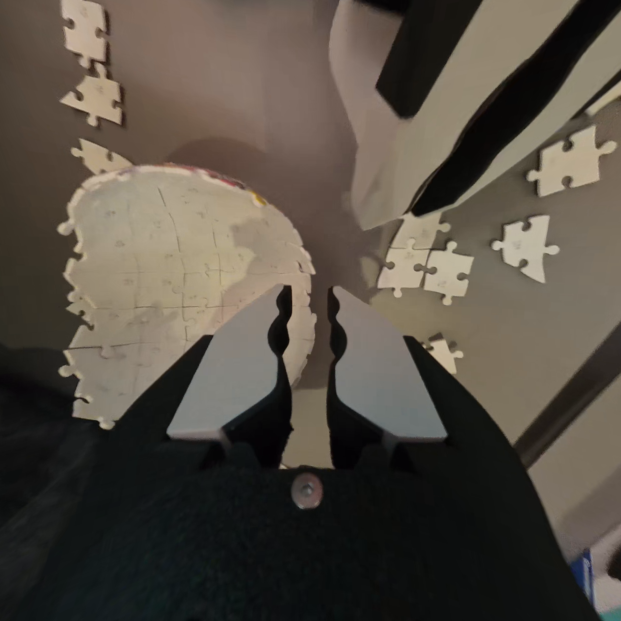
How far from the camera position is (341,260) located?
0.607 feet

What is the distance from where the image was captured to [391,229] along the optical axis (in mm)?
173

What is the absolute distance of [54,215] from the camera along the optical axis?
0.208m

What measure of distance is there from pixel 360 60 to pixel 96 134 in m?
0.202

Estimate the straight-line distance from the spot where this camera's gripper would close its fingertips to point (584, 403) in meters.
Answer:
0.217

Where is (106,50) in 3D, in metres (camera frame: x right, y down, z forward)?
(-0.130, -0.166, 0.166)

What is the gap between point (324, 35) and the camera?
14.7 centimetres

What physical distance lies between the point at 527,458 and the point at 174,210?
0.305m

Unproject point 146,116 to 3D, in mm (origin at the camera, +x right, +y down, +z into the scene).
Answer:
(-110, -130, 175)

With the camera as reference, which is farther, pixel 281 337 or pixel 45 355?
pixel 45 355

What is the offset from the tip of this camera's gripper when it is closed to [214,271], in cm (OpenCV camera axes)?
(-6.5, -1.7, 3.6)

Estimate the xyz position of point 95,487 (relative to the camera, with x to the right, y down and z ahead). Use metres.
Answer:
(-0.043, 0.036, 0.052)

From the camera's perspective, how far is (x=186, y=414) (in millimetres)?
66

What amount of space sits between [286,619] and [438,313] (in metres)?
0.181

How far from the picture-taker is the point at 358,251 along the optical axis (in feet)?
0.594

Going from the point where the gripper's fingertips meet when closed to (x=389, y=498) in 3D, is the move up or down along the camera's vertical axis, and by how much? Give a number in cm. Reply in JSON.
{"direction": "down", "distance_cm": 4.5}

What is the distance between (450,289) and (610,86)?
11.0 centimetres

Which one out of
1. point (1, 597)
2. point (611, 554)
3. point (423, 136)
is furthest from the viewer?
point (611, 554)

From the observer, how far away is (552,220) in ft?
0.516

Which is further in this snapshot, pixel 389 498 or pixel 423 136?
pixel 423 136

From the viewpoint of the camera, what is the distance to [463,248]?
170mm

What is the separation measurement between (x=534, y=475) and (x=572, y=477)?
1.03 inches

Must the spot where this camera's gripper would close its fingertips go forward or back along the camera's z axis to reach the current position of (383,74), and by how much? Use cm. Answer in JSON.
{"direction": "back", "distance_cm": 8.0}

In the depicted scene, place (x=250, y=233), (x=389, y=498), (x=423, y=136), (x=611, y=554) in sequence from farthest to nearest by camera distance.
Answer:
(x=611, y=554) > (x=250, y=233) > (x=423, y=136) > (x=389, y=498)

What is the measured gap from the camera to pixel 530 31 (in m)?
0.055

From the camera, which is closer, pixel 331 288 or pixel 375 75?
pixel 375 75

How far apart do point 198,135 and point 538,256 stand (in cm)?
23.2
